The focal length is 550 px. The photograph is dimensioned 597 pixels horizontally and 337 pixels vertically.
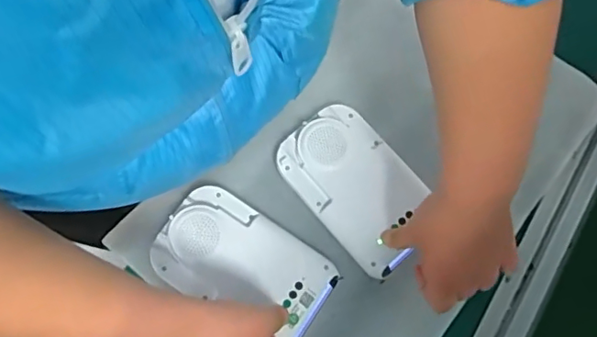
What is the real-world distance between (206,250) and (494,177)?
0.247 meters

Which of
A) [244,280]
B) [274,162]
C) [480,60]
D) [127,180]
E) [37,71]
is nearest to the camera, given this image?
[37,71]

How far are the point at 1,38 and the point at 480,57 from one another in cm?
24.4

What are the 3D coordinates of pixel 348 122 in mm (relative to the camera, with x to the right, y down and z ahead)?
(48, -43, 517)

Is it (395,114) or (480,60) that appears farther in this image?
(395,114)

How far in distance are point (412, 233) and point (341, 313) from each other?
0.107 m

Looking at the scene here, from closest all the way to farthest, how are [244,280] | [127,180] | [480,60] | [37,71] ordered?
[37,71] < [480,60] < [127,180] < [244,280]

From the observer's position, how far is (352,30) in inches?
21.60

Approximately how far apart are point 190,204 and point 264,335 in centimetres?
14.0

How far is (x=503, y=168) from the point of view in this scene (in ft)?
1.115

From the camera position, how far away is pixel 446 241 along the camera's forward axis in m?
0.388

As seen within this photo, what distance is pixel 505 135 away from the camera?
32.6cm

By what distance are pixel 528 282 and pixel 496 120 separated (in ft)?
0.842

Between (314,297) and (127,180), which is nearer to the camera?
(127,180)

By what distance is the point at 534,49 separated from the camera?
0.302m

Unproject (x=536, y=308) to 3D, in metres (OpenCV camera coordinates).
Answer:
(0.223, 0.131, 0.516)

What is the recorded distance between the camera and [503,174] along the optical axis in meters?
0.343

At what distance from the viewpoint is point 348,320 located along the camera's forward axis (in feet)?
1.585

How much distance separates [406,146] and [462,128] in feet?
0.618

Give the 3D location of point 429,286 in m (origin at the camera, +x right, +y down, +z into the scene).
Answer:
(0.102, 0.092, 0.425)

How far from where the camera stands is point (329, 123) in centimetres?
51.0

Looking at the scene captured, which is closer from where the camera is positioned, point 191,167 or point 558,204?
point 191,167

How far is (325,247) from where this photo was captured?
1.622 ft
